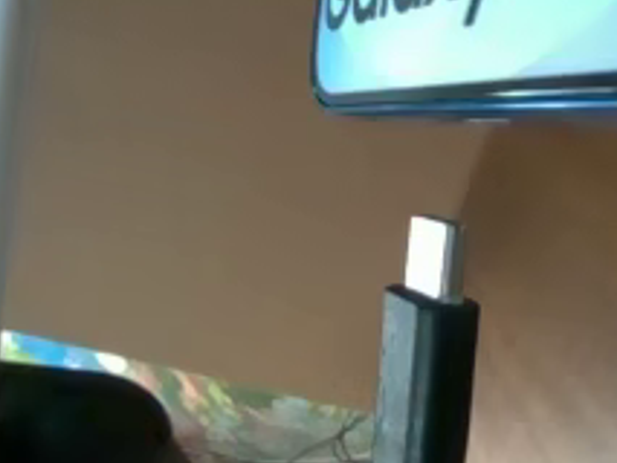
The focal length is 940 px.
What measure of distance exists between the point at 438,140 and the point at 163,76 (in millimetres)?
256

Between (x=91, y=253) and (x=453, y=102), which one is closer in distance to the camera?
(x=453, y=102)

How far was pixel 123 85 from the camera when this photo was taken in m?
0.82

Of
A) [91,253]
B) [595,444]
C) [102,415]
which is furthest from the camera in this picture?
[91,253]

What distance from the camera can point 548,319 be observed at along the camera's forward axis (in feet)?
2.26

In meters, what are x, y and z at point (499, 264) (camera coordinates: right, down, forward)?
(0.163, 0.028, 0.784)

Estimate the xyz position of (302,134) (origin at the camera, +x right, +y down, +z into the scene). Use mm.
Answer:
(-3, -88, 859)

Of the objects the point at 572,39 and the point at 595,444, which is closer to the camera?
the point at 572,39

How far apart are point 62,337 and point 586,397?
0.49 metres

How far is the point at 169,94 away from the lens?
0.83 m

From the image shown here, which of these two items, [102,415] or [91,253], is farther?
[91,253]

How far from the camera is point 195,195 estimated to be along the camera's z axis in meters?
0.86

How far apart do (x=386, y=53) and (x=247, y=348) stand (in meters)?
0.83

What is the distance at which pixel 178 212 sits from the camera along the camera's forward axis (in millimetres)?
864

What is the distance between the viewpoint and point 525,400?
69.0 centimetres

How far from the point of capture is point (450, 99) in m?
0.08

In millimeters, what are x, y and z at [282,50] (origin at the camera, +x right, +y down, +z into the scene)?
(-20, -158, 834)

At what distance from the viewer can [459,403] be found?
85 millimetres

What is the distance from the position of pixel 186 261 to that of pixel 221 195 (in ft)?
0.23

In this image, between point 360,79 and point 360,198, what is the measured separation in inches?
30.99

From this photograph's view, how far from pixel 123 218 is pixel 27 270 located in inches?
3.71

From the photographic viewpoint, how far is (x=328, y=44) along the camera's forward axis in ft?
0.36

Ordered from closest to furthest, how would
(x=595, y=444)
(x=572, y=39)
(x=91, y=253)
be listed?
(x=572, y=39) < (x=595, y=444) < (x=91, y=253)
